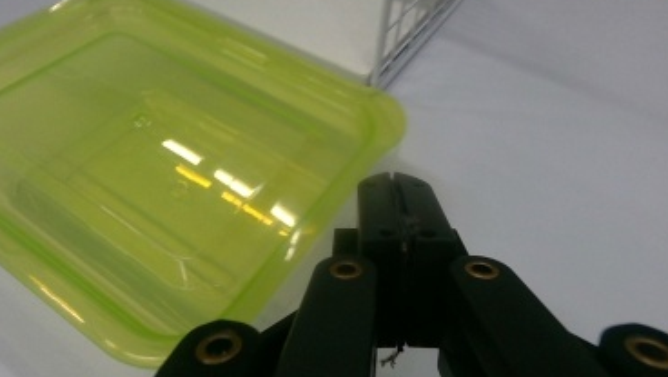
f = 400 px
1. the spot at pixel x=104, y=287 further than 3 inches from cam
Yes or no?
Yes.
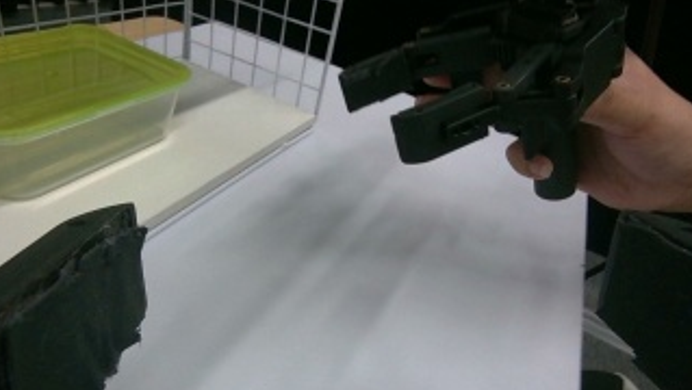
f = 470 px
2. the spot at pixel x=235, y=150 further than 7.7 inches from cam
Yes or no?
Yes.
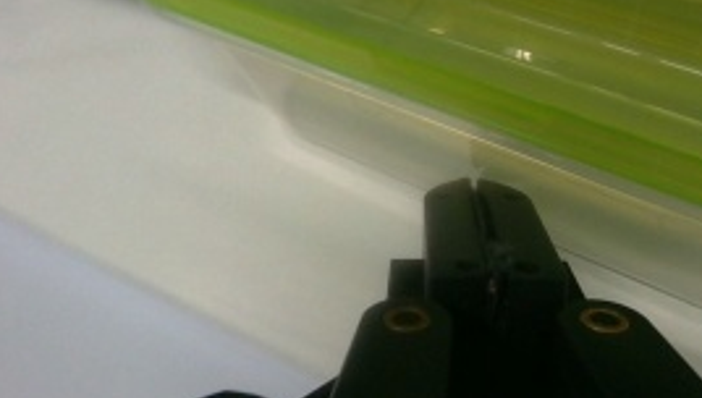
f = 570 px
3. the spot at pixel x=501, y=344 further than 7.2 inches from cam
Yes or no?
No.
